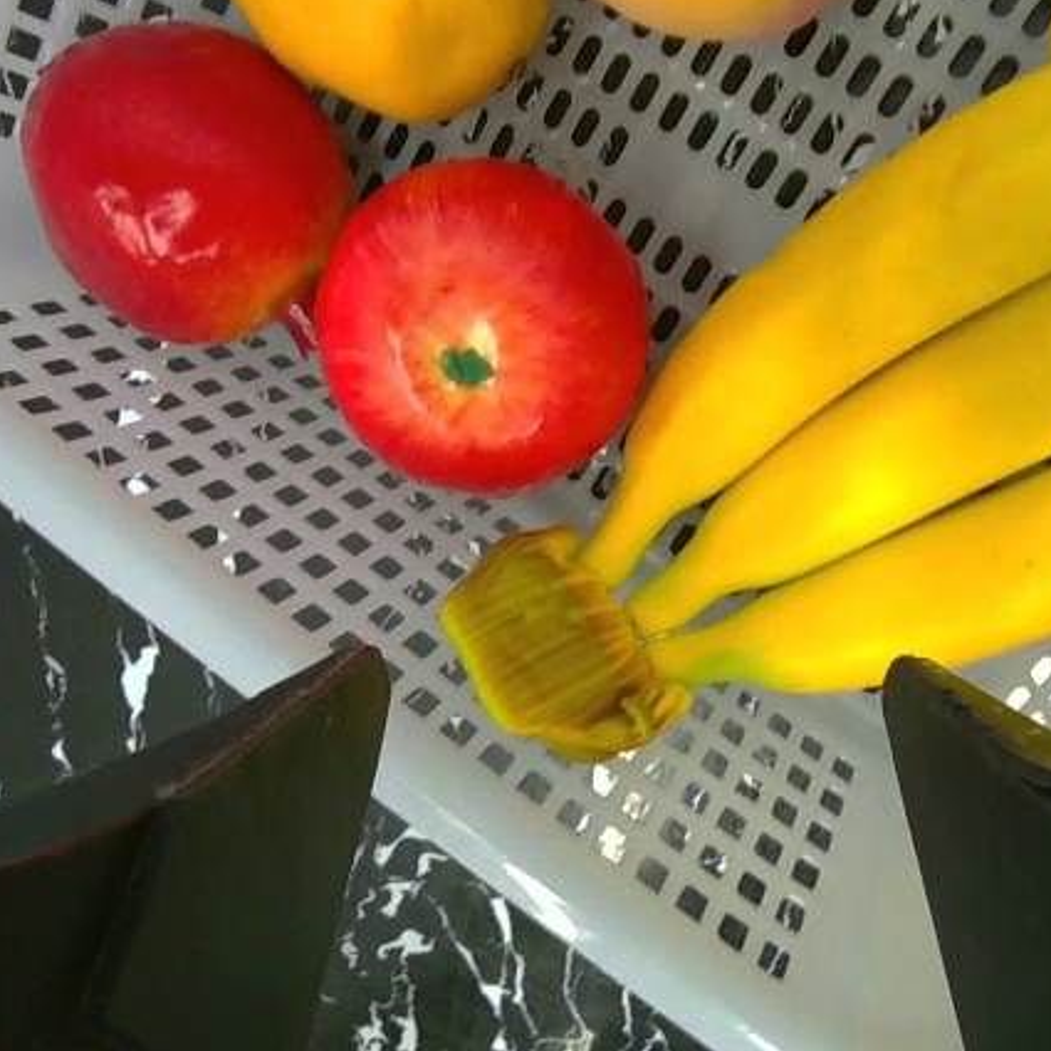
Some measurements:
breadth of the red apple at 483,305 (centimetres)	7
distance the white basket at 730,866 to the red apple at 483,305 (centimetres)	14
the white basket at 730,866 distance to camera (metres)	0.22
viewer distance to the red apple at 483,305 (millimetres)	206
